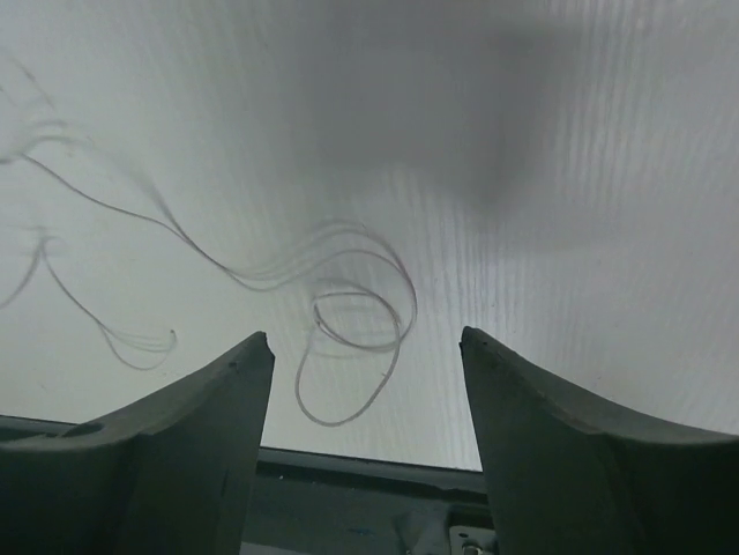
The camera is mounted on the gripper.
Q1. How much farther off is the point at x=394, y=281 than the point at x=472, y=152? Write numbers in words.
A1. Four centimetres.

Q2. How much farther off is the point at x=211, y=285 than the point at x=641, y=51? Write numbers in words.
A2. Nine centimetres.

Q3. How much farther off is the point at x=330, y=404 than the point at x=278, y=148? Write numbers in words.
A3. Nine centimetres.

Q4. Tell me the distance from the camera to the point at x=672, y=352. Write numbers in words.
A4. Seventeen centimetres.

Q5. Estimate the distance that separates the point at x=472, y=152 and the point at x=672, y=352. Write numbers in words.
A5. Eleven centimetres.

